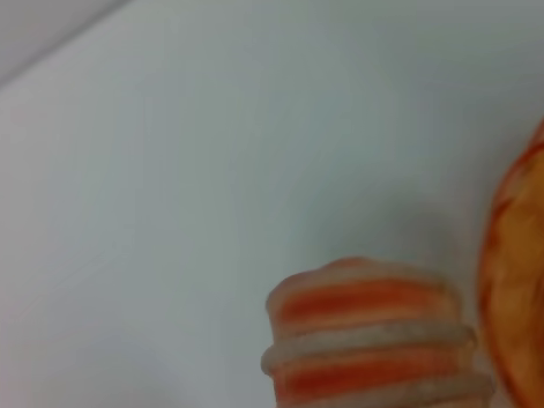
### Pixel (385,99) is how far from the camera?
about 34.2 cm

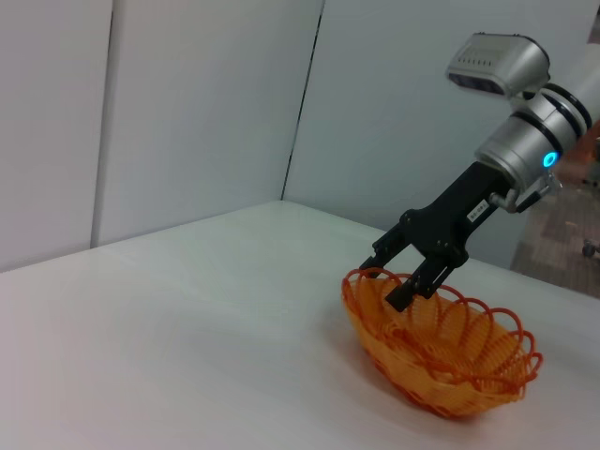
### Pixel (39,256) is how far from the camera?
about 50.0 cm

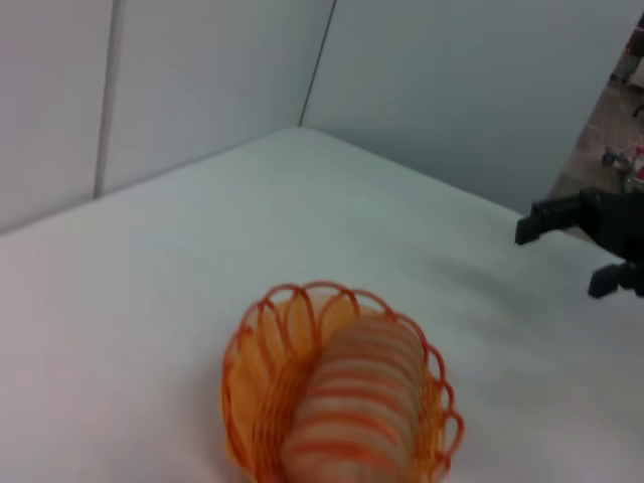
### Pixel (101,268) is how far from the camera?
about 44.4 cm

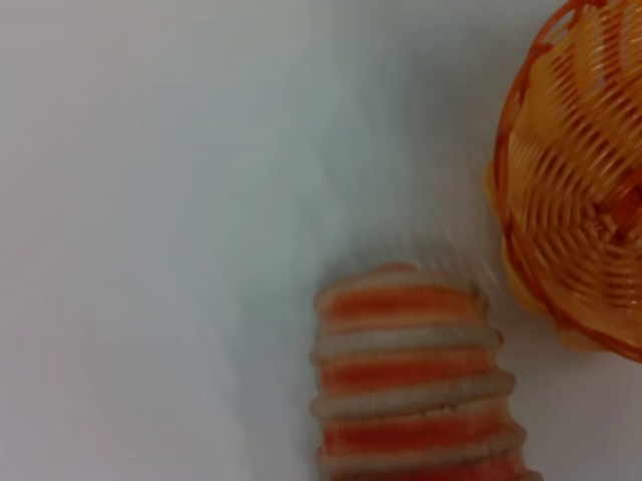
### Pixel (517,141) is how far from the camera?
about 20.6 cm

